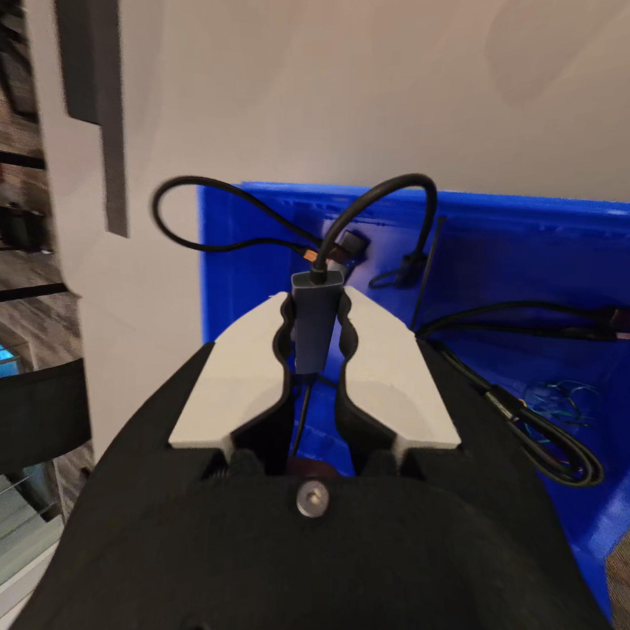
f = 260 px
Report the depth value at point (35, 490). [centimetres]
It's about 351.8cm away.
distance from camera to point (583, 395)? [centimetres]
Roughly 19.2cm.
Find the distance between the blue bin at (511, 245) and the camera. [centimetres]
I'd estimate 18.8cm.
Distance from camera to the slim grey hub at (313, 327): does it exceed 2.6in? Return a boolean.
true
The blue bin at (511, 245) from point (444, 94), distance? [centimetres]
I get 11.5cm.
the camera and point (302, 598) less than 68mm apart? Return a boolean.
true
